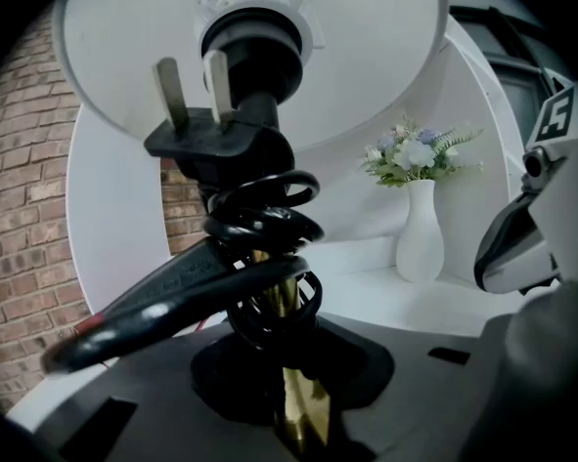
(1) The point at (346, 264) and the point at (380, 200): which of them is farther from the lens?
Solution: point at (380, 200)
(2) What's the straight distance from the point at (346, 264) over to the point at (354, 273) in millimetres? Digits only.
Solution: 29
(3) Compute the depth of the point at (398, 180) in camera coordinates. (Unit: millimetres) Digits only.
Solution: 279
(4) Any idea how far the point at (159, 255) is from the point at (394, 199) in millimetres? Digits only.
Solution: 786
